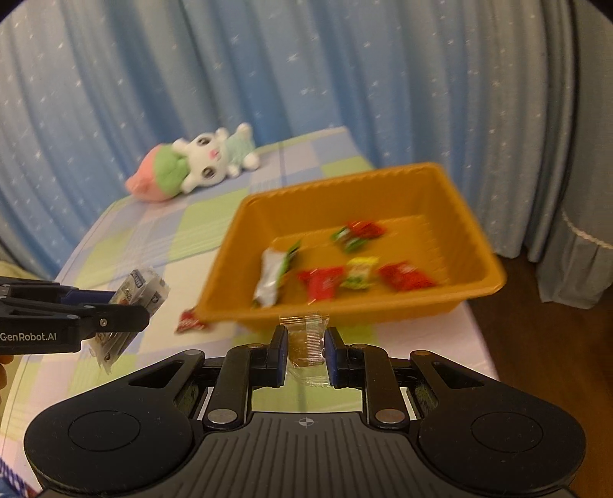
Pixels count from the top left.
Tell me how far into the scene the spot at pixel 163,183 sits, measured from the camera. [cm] 56.7 cm
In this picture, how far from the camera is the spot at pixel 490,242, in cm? 113.3 cm
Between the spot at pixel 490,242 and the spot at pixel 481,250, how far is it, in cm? 116.8 cm
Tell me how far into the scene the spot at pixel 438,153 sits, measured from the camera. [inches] 30.7 in
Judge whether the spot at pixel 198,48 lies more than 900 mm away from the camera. no
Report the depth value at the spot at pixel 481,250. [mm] 213 mm
